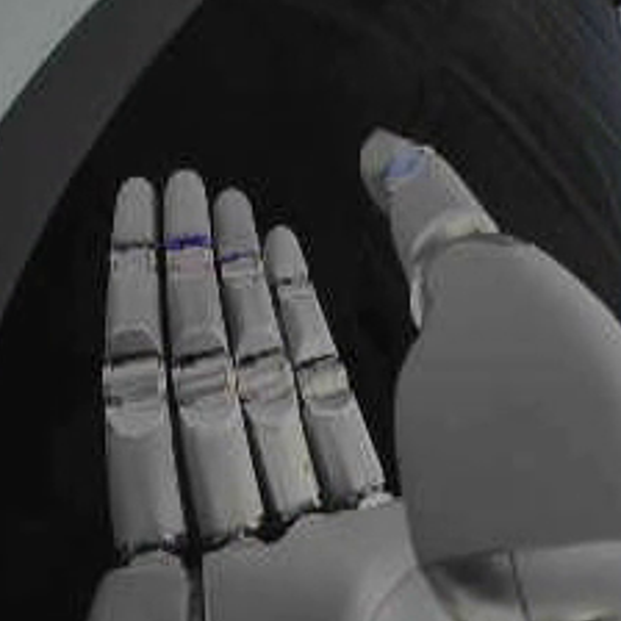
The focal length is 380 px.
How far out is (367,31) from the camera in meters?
0.800

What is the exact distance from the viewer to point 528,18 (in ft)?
3.684

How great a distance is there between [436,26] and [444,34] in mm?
32

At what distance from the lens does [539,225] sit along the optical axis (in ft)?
2.971

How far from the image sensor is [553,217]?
0.938 m

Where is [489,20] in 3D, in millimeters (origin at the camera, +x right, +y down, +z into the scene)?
(578, -802, 1009)

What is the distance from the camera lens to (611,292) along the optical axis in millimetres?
996

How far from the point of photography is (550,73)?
1100 millimetres

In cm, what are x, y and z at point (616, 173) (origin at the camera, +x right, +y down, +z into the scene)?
(130.2, -47.7, 118.6)

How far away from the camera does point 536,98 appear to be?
102.6 cm

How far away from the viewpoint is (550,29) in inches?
46.68

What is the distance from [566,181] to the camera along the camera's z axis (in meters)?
1.007

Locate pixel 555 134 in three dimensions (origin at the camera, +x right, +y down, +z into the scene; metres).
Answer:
(0.833, -0.495, 1.033)

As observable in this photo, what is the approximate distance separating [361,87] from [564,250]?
0.718 metres

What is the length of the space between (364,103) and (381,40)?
0.618ft

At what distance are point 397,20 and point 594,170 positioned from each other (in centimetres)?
92.7
